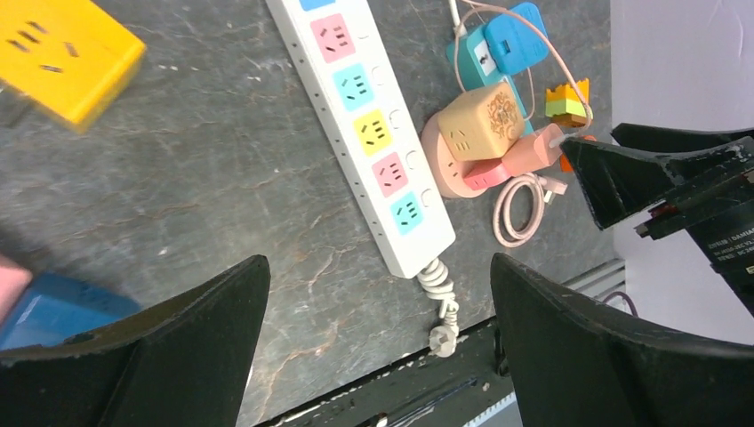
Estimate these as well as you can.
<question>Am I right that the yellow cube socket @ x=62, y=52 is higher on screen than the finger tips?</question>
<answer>Yes.</answer>
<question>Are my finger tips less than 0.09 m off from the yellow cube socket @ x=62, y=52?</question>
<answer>No.</answer>
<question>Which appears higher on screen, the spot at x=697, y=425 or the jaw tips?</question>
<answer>The jaw tips.</answer>
